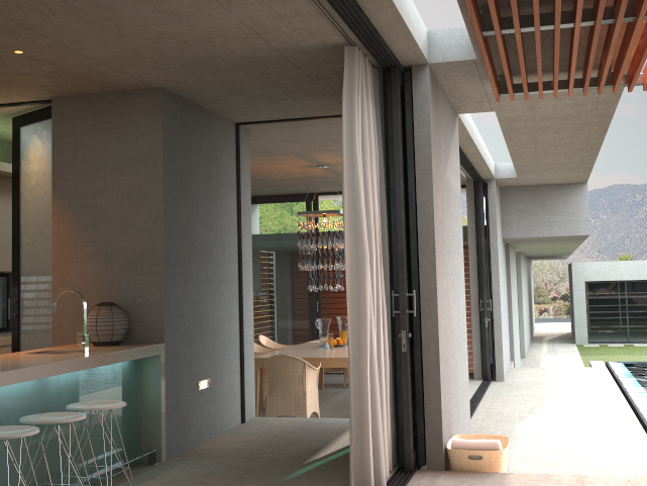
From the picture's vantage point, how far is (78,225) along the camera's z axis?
7.28m

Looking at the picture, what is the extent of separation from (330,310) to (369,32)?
1451cm

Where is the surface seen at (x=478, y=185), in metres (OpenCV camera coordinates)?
(2.52, -0.94, 14.51)

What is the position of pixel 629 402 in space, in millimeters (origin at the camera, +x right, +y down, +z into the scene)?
(4100, 2132, 12168)

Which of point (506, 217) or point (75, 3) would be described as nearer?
point (75, 3)

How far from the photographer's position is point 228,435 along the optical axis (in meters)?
8.05

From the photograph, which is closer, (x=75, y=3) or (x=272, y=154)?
(x=75, y=3)

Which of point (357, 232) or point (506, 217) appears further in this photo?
point (506, 217)

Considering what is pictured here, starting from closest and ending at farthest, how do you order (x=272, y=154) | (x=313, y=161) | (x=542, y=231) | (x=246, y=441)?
(x=246, y=441) < (x=272, y=154) < (x=313, y=161) < (x=542, y=231)

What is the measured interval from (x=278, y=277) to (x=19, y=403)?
430 inches

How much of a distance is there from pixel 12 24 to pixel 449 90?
3.75 metres

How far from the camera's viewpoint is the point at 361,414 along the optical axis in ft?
19.2

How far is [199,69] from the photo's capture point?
21.6ft

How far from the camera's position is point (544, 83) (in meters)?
7.00

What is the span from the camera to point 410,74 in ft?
21.9

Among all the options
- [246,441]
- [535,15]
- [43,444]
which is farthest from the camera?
[246,441]

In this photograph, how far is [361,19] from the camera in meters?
5.34

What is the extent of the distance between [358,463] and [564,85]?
332cm

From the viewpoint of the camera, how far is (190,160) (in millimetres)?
7682

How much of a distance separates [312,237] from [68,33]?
713 cm

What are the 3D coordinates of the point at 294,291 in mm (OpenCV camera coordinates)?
(-532, 871, 16187)

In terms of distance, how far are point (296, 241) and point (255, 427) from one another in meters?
7.95

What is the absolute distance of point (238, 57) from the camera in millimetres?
6257
